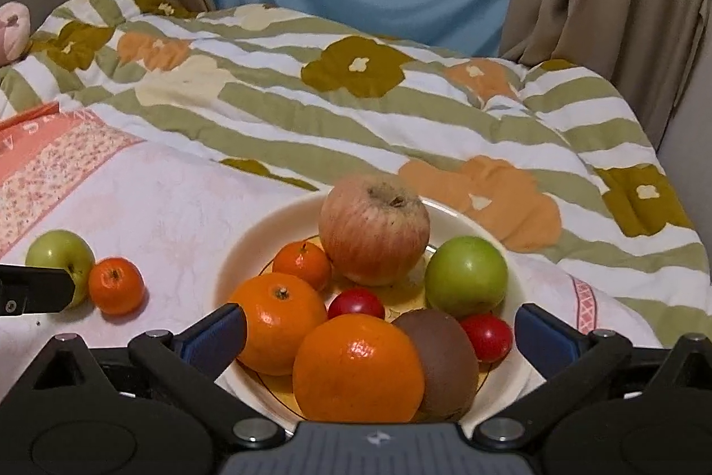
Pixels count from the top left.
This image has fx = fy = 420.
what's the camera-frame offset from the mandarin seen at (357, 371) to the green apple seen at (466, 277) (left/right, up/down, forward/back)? Right: 6.1 cm; up: 2.9 cm; forward: 7.3 cm.
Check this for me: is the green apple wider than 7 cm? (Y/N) N.
